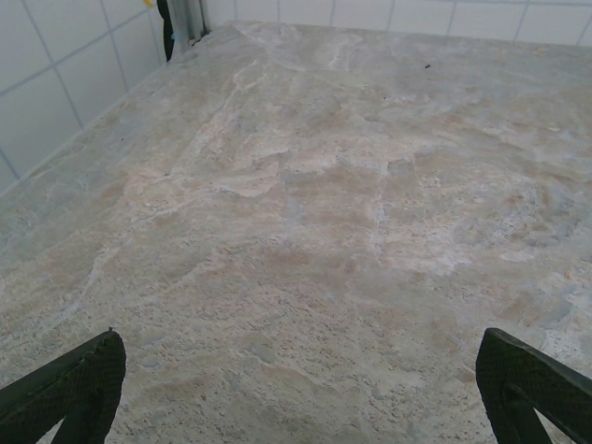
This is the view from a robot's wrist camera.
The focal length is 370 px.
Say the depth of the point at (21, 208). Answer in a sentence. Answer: From the look of it, the point at (21, 208) is 21.6 cm from the camera.
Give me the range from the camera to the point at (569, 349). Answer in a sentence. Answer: The point at (569, 349) has a depth from the camera of 15.2 cm.
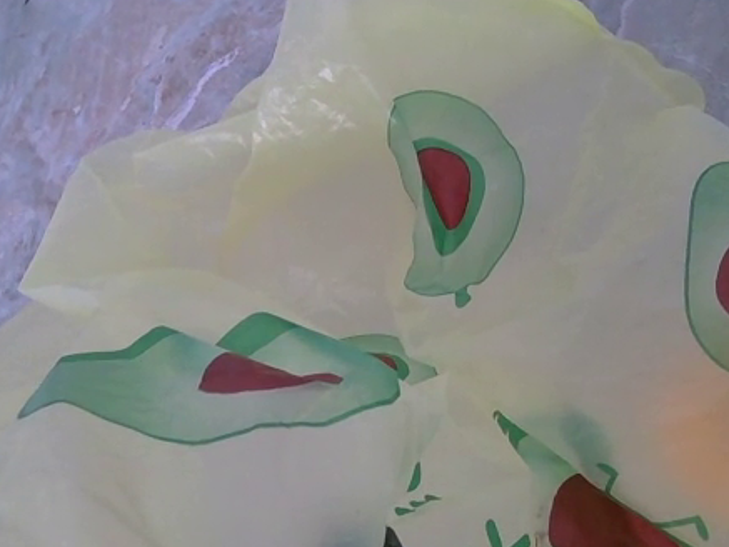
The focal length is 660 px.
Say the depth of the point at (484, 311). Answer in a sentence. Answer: From the look of it, the point at (484, 311) is 19.5 cm from the camera.
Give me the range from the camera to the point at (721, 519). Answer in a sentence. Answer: The point at (721, 519) has a depth from the camera of 17.8 cm.
